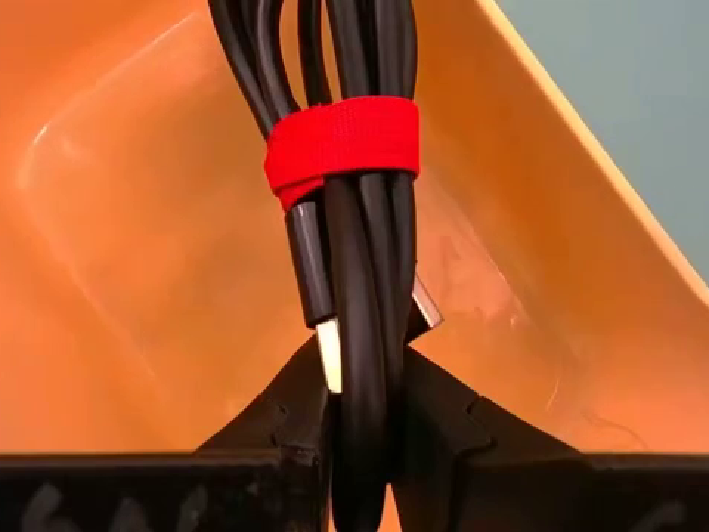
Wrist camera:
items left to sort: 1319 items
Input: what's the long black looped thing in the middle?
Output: it's a bundled-up cable with metal-tipped connectors.
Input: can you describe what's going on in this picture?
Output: a coiled black cable, tied with a red strap, is between the dark jaws of a gripper. behind it is an orange bin, and a grey-blue surface shows in the top right corner.
Input: Figure out whether point (297, 364) or point (188, 70) is nearer the camera. Reply in plain English.
Output: Checking point (188, 70) against point (297, 364), the one with less depth is point (297, 364).
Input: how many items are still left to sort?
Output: there are 1319 items left to sort.
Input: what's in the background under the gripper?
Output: an orange plastic bin
Input: For this image, determine the depth of the red strap at pixel (341, 141). Give it in cm. Reply in plain English.
Output: From the viewpoint of this photo, the red strap at pixel (341, 141) is 7.9 cm away.
